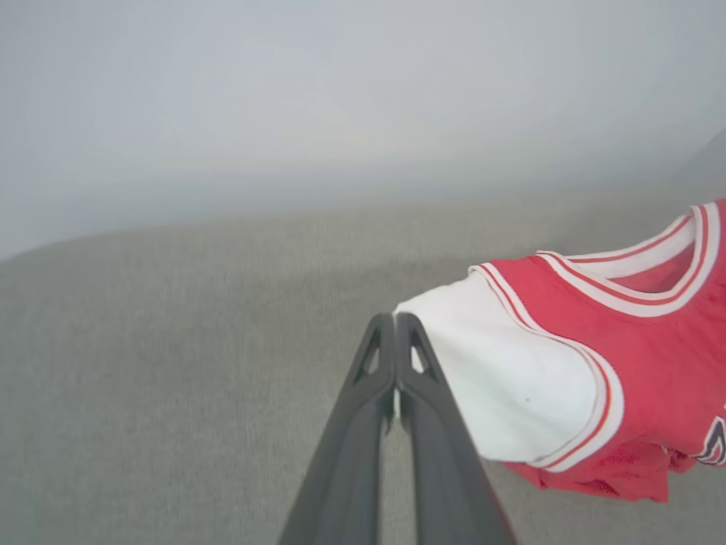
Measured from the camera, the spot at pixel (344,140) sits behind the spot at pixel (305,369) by 11 centimeters.
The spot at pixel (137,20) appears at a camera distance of 28 centimeters.
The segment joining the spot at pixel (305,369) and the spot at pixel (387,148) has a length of 27 centimeters.
